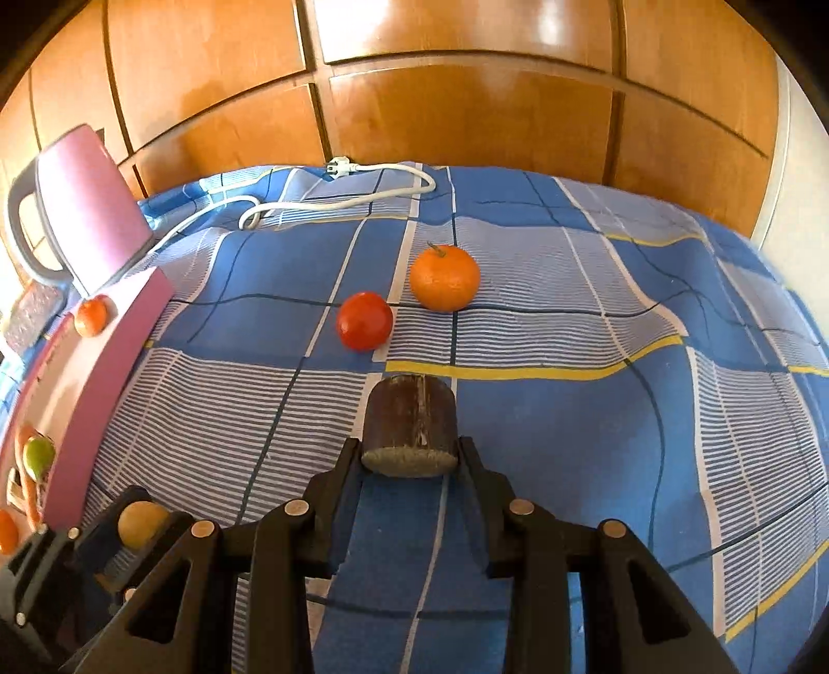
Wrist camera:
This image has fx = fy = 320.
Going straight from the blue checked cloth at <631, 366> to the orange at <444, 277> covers 11.0 centimeters.
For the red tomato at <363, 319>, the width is 2.8 centimeters.
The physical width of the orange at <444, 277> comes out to 3.9 centimeters.
